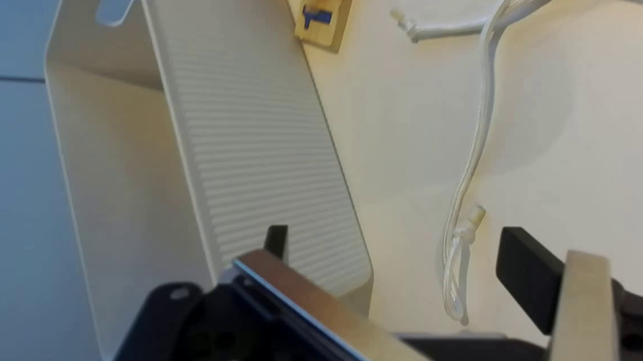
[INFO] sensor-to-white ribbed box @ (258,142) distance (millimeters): 337
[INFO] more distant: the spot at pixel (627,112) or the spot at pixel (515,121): spot at pixel (515,121)
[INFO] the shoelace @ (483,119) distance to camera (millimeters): 292
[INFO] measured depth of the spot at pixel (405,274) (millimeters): 358
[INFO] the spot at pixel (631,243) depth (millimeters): 239
